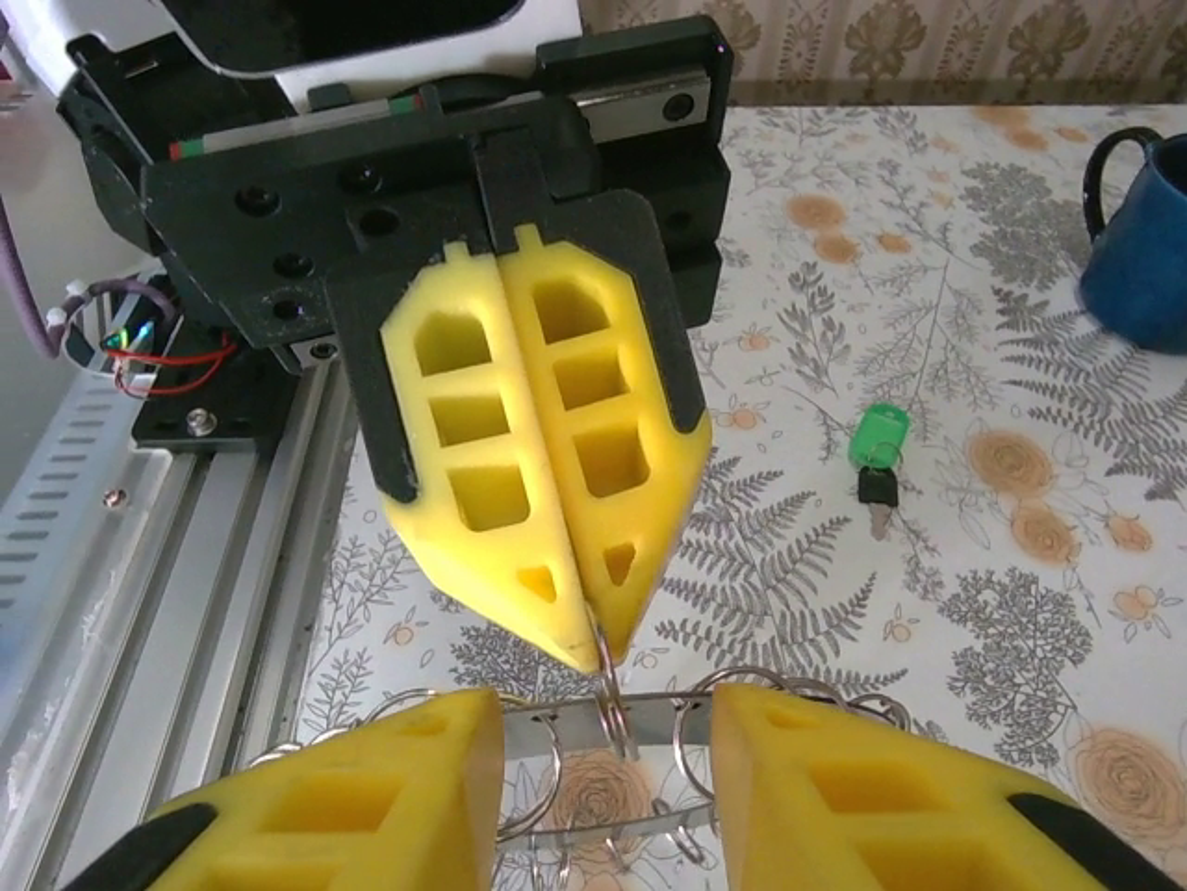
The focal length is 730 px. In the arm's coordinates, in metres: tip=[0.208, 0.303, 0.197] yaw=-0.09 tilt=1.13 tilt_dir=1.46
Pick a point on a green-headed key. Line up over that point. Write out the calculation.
Green-headed key: pixel (876, 446)
Spot straight below the gripper: below the image
Gap right in the image ~ 0.140 m
Gap up in the image ~ 0.185 m
Image right, in the arm's axes = (cos(yaw), sin(yaw)) = (cos(-0.09), sin(-0.09)) = (0.996, -0.090)
Image up, in the arm's axes = (-sin(yaw), cos(yaw)) = (0.090, 0.996)
Move = gap right * image right + gap up * image up = 0.140 * (0.996, -0.090) + 0.185 * (0.090, 0.996) = (0.156, 0.172) m
New position = tip + move = (0.208, 0.303) + (0.156, 0.172) = (0.364, 0.475) m
Distance to move = sqrt(0.156**2 + 0.172**2) = 0.232 m
Lined up to begin with (within 0.02 m)? 0.232 >= 0.02, so no
